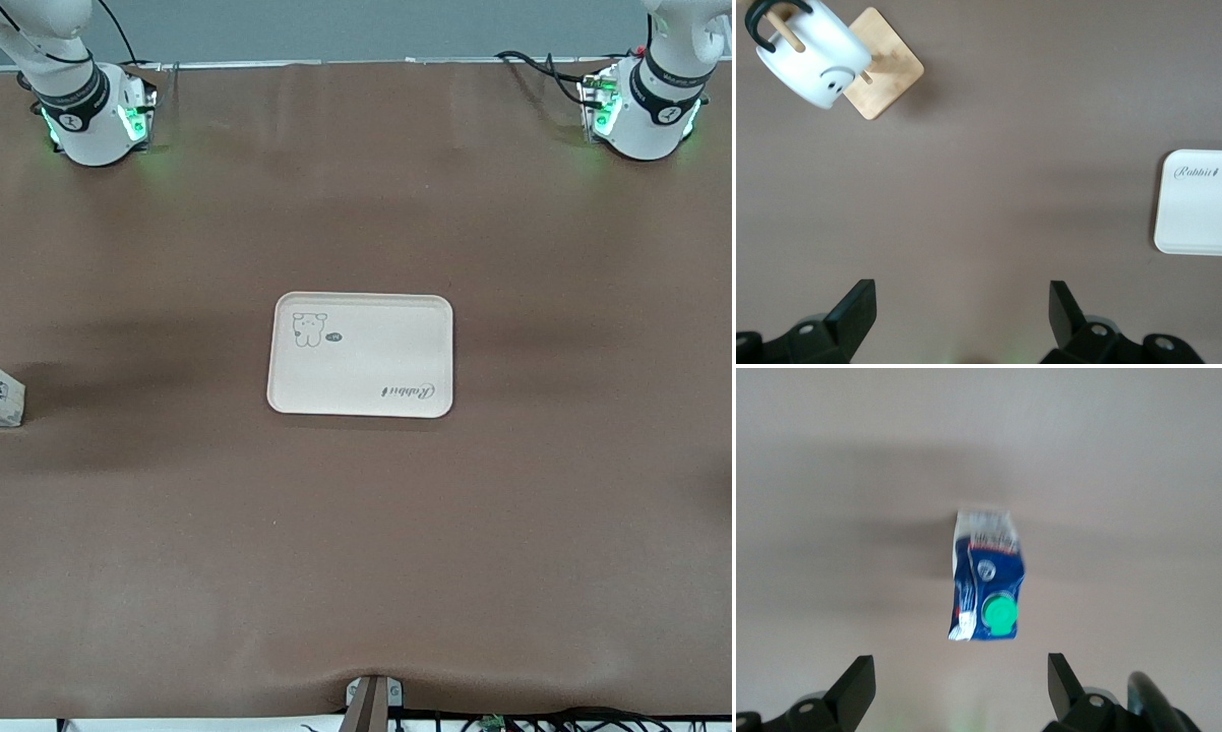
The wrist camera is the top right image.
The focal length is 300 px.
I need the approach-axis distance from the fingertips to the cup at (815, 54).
6.1 inches

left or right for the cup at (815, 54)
left

